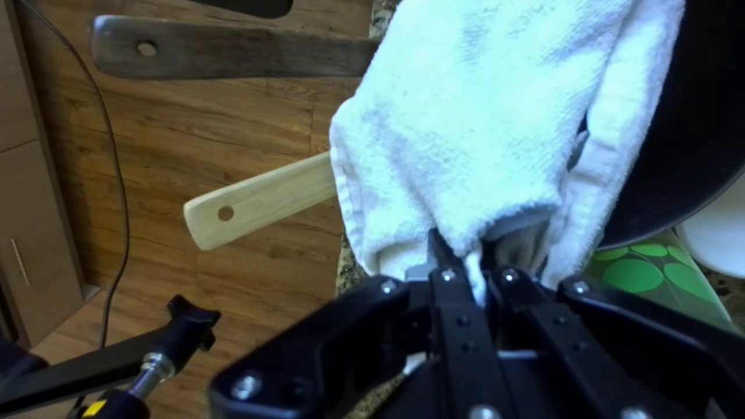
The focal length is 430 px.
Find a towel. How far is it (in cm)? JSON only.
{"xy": [456, 138], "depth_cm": 14.1}
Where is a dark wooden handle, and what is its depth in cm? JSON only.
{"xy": [146, 48], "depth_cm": 17.5}
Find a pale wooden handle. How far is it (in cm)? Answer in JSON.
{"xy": [272, 195], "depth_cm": 22.0}
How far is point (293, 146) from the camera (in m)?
1.429
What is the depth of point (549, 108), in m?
0.138
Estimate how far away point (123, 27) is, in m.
0.170
